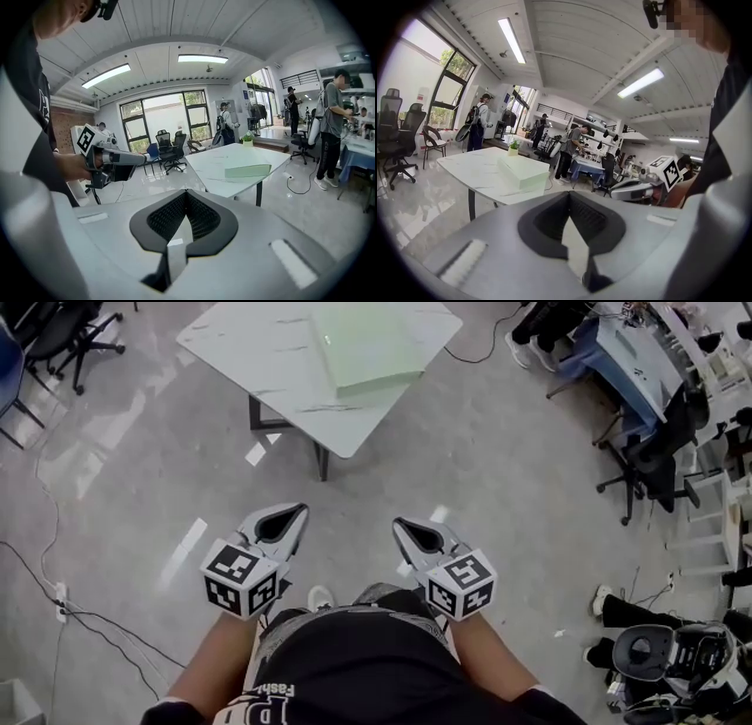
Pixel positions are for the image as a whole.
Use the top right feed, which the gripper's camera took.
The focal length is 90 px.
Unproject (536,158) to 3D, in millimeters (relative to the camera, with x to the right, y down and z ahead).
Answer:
(-1074, 352, 3088)

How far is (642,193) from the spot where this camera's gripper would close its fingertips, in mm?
175

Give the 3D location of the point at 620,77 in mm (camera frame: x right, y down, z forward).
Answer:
(1125, -1500, 1377)

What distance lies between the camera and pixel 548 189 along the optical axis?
67.41 inches

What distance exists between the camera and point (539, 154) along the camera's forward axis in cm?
265.1

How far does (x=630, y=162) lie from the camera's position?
8.975 ft

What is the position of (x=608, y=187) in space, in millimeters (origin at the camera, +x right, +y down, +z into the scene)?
(1129, 1025, 2105)

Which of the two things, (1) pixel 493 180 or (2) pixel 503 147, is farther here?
(2) pixel 503 147

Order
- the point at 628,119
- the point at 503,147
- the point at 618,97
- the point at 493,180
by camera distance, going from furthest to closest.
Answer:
the point at 628,119 > the point at 503,147 > the point at 618,97 > the point at 493,180

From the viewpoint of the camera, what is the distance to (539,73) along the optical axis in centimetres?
197.3

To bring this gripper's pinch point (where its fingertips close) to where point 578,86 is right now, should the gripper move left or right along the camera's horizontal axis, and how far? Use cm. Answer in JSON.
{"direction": "right", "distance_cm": 38.4}

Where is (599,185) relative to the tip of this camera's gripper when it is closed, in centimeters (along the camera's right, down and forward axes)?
(99.2, 105.8, 235.2)

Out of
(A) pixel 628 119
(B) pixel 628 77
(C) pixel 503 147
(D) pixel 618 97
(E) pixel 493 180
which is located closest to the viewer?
(E) pixel 493 180

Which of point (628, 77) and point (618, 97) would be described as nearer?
point (628, 77)

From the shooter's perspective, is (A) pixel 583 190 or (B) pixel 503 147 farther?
(B) pixel 503 147

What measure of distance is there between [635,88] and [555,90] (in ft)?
8.431

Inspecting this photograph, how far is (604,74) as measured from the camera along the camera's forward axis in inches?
64.37

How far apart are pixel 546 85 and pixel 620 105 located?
2.768 metres

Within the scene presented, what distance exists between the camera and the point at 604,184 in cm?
189.3

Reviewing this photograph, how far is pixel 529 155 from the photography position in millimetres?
3062

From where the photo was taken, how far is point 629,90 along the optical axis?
1.451m

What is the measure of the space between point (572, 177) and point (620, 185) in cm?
187.4

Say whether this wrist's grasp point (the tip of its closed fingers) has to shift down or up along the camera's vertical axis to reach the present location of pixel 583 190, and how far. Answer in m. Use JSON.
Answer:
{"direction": "down", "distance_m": 1.008}

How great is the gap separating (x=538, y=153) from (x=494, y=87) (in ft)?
10.625

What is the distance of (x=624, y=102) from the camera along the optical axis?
2430 mm

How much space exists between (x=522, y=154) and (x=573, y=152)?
5.846 feet

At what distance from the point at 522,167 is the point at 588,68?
8.048ft
